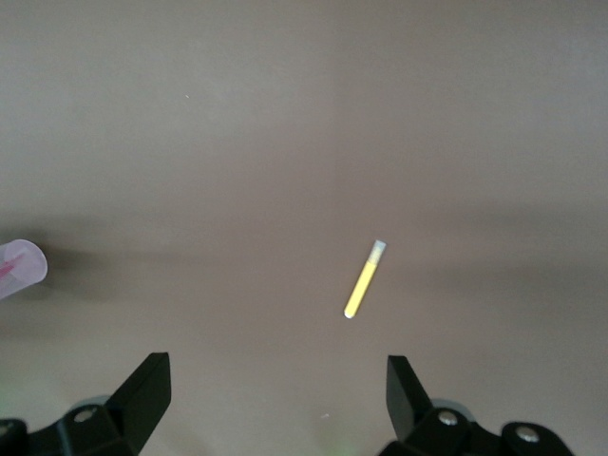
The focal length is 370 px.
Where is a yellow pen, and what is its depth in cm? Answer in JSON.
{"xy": [378, 247], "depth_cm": 54.8}
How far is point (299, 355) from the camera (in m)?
0.615
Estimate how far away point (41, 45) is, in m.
0.545
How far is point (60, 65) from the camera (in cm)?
54.9
